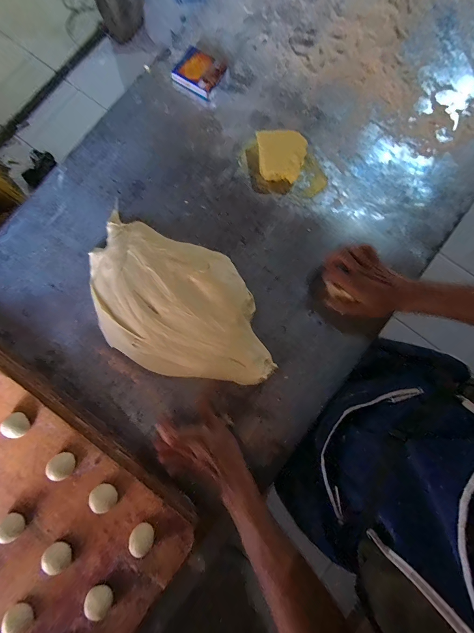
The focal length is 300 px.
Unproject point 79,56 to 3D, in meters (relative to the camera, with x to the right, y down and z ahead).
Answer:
(-0.880, -1.453, 1.655)

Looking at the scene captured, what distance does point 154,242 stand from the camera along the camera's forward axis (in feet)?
1.60

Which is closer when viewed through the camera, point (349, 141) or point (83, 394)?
point (83, 394)

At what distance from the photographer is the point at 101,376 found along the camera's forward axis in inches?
19.09

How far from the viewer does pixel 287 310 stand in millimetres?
503

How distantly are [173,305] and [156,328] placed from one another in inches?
1.80

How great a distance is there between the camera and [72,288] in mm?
508

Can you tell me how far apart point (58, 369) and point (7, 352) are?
7.8 cm

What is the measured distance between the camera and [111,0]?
150.3 centimetres

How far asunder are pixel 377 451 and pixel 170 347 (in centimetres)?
32.3

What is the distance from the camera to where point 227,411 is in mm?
471

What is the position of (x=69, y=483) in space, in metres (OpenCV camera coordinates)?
(-0.235, 0.234, 0.414)

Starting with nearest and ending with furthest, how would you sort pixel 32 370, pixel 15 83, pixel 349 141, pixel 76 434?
pixel 76 434, pixel 32 370, pixel 349 141, pixel 15 83

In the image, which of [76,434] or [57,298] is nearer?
[76,434]

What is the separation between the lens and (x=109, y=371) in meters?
0.49

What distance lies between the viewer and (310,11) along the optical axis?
585mm

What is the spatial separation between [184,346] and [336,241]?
312 millimetres

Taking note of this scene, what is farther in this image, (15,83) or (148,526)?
(15,83)

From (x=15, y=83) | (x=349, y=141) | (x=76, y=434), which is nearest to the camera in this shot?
(x=76, y=434)

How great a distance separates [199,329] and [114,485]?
0.25m

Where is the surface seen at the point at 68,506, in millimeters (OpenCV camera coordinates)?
(-234, 264, 410)

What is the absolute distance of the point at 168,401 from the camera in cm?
47.9

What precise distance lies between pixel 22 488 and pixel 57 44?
2275mm
